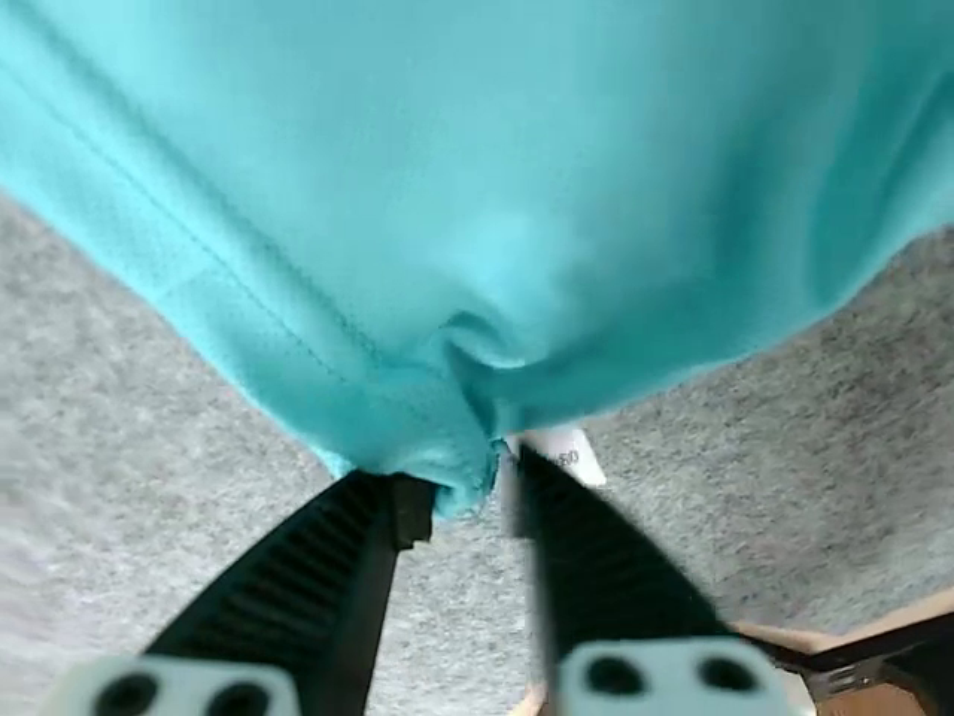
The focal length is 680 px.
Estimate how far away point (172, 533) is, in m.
0.156
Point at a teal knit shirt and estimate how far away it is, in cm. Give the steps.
Pixel: (492, 178)
Opposite edges: (91, 258), (890, 258)
Size in pixels = 890 - 91 = 799 px
True size ~ 13.4 cm
Depth = focal length * true size / size in pixels = 680 * 13.4 / 799 = 11.4 cm
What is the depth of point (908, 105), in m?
0.105
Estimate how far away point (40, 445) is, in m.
0.132
